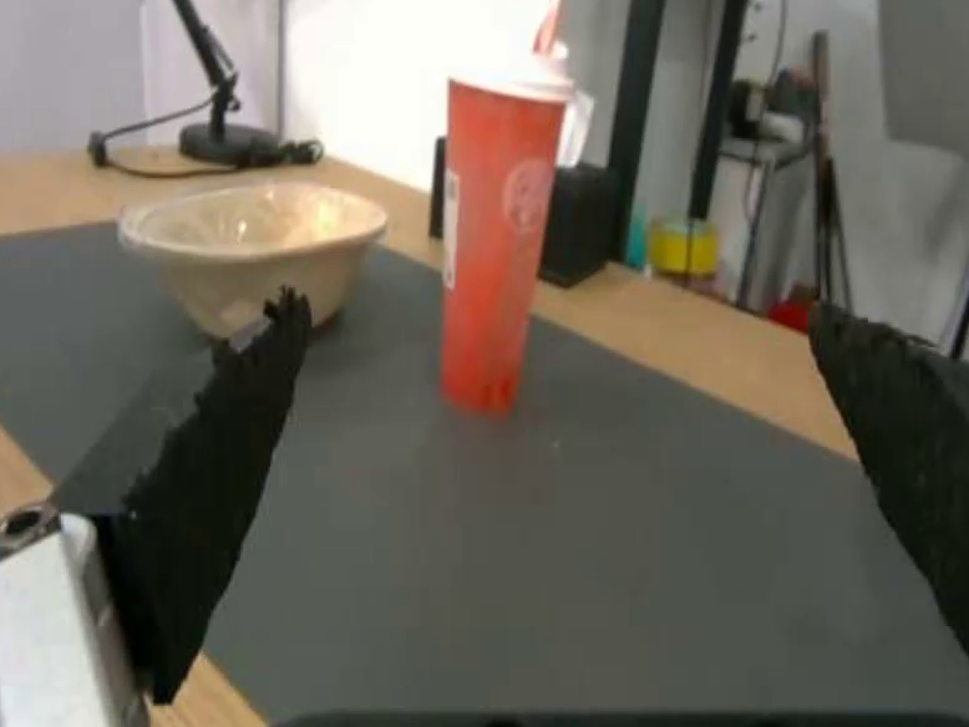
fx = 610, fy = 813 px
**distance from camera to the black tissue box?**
Roughly 27.4 inches from the viewpoint.

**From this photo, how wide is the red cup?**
2.6 inches wide.

